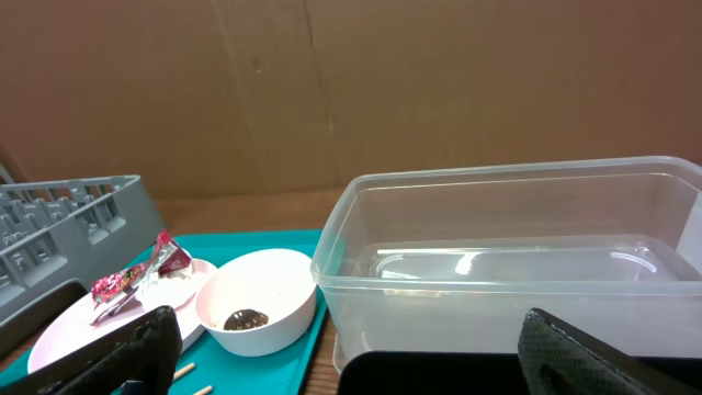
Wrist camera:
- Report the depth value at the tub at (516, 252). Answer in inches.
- Its depth is about 15.6 in.
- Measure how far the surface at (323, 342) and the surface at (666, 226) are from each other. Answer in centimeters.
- 35.2 cm or so.
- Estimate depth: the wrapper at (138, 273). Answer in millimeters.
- Somewhere near 391 mm.
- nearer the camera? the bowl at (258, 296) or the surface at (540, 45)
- The bowl at (258, 296) is nearer.
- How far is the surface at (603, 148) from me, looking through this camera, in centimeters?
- Maybe 53.9 cm.
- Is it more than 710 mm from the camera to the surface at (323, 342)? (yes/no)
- No
